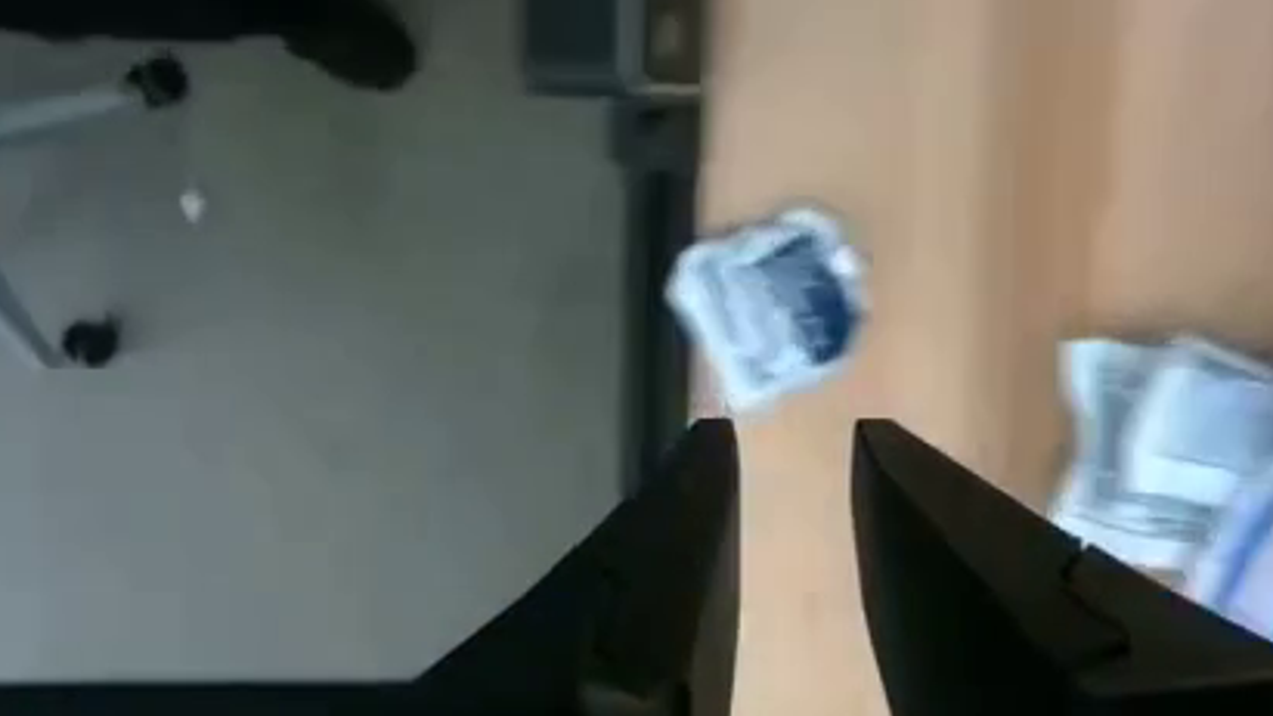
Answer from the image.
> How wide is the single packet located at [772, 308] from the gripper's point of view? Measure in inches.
around 1.8 in
